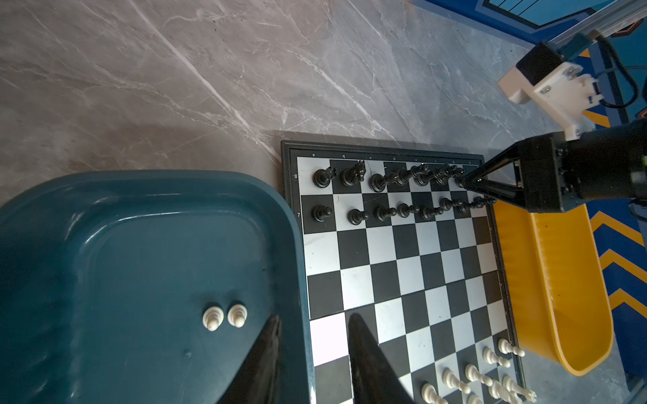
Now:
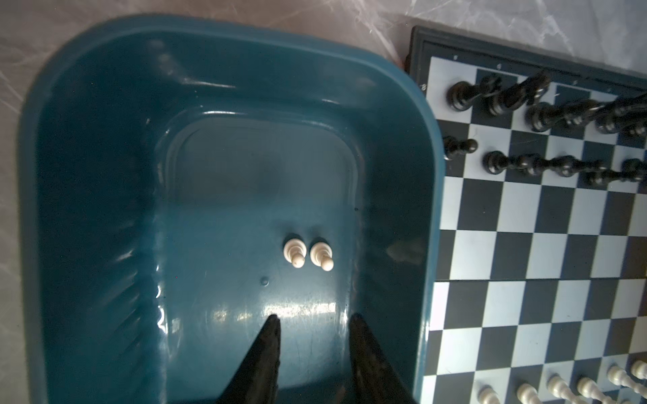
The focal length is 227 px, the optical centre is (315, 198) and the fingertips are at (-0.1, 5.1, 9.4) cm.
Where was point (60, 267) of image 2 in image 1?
out of view
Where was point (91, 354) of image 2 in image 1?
out of view
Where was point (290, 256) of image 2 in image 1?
[207, 322]
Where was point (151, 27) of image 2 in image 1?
[60, 186]
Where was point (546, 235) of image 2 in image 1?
[405, 259]
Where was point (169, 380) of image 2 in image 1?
out of view
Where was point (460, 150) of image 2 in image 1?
[324, 215]
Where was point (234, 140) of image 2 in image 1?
[149, 235]
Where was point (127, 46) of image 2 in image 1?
[45, 196]
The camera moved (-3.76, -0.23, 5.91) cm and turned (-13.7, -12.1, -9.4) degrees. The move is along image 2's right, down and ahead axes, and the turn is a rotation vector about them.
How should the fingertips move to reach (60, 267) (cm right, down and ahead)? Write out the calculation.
Match in image 1: out of view, so can't triangulate
Depth by eye ≈ 8.7 cm
Right of the camera ≈ -9.8 cm
Down from the camera ≈ 2.5 cm
From the fingertips = (right, down, depth) - fingertips = (-9.8, 2.5, 8.7) - (-0.1, 5.1, 9.4) = (-9.7, -2.6, -0.7) cm
Between the fingers? no
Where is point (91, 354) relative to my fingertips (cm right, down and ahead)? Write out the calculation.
Match in image 1: out of view, so can't triangulate
Depth by eye ≈ 10.4 cm
Right of the camera ≈ -10.3 cm
Down from the camera ≈ 6.7 cm
From the fingertips = (right, down, depth) - fingertips = (-10.3, 6.7, 10.4) - (-0.1, 5.1, 9.4) = (-10.2, 1.6, 1.0) cm
Between the fingers? no
